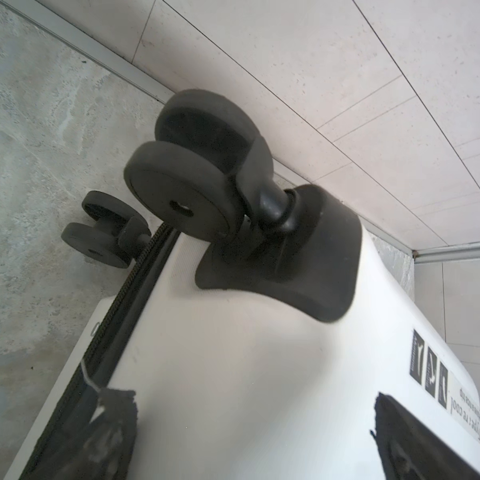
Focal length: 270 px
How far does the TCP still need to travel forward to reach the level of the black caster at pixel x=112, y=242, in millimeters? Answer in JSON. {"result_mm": 146}
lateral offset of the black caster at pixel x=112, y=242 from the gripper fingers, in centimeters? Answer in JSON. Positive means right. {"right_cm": -11.9}
